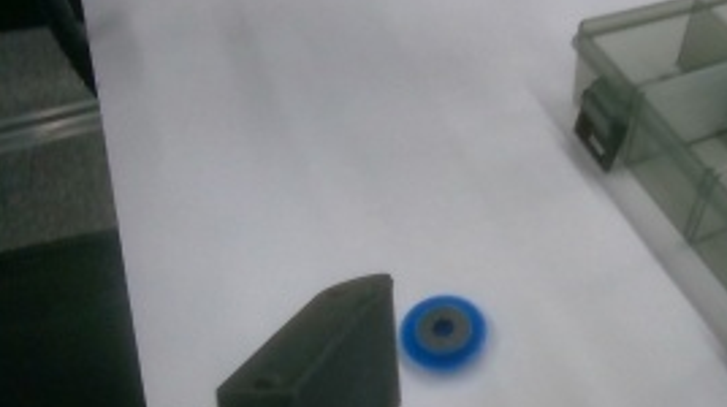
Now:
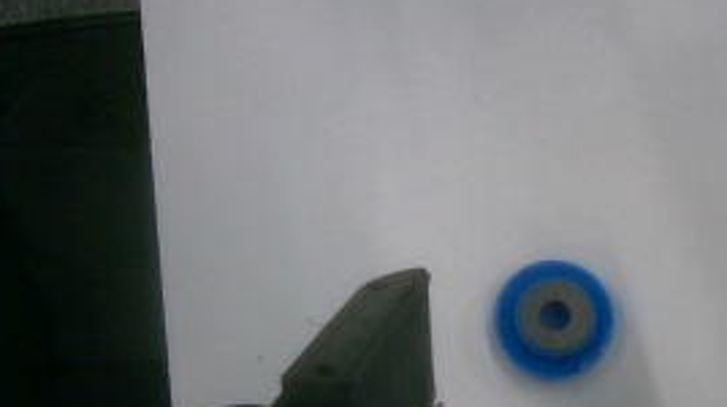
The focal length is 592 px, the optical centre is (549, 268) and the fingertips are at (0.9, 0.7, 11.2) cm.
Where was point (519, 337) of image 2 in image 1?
[417, 344]
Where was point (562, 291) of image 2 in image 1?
[449, 313]
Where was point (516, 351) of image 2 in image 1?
[415, 353]
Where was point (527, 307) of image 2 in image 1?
[423, 324]
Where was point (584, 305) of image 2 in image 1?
[464, 320]
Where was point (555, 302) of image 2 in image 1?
[443, 319]
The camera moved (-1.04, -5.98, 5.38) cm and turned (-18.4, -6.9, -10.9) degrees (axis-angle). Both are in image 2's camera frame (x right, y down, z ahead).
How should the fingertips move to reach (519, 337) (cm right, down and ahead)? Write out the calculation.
In image 1: (417, 344)
Lens distortion: small
Without the rotation = (417, 344) rotated by (18.4, 6.9, 10.9) degrees = (495, 134)
Disparity in y = 134 - 337 = -203 px
Pixels from centre = 134 - 268 = -134 px
Depth = (focal length * move down - pixels from centre * move ahead) / disparity = (592 * (-5.98) - (-134) * 5.38) / (-203) = (-3540.16 - (-720.92)) / (-203) = -2819.24 / (-203) = 13.9 cm
Right of the camera = (x - centre x) * depth / focal length = (519 - 549) * 13.9 / 592 = -0.7 cm
Down from the camera = (y - centre y) * depth / focal length = (337 - 268) * 13.9 / 592 = 1.6 cm
Offset = (right, down, depth) - fingertips = (-0.7, 1.6, 13.9) - (0.9, 0.7, 11.2) = (-1.6, 0.9, 2.7) cm
Between the fingers? no
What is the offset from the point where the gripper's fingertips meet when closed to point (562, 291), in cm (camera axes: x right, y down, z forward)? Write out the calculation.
In image 1: (449, 313)
Lens distortion: small
Without the rotation = (449, 313) rotated by (18.4, 6.9, 10.9) degrees = (531, 108)
Disparity in y = 108 - 291 = -183 px
Pixels from centre = 108 - 268 = -160 px
Depth = (focal length * move down - pixels from centre * move ahead) / disparity = (592 * (-5.98) - (-160) * 5.38) / (-183) = (-3540.16 - (-860.8)) / (-183) = -2679.36 / (-183) = 14.6 cm
Right of the camera = (x - centre x) * depth / focal length = (562 - 549) * 14.6 / 592 = 0.3 cm
Down from the camera = (y - centre y) * depth / focal length = (291 - 268) * 14.6 / 592 = 0.6 cm
Offset = (right, down, depth) - fingertips = (0.3, 0.6, 14.6) - (0.9, 0.7, 11.2) = (-0.6, -0.1, 3.4) cm
Between the fingers? no
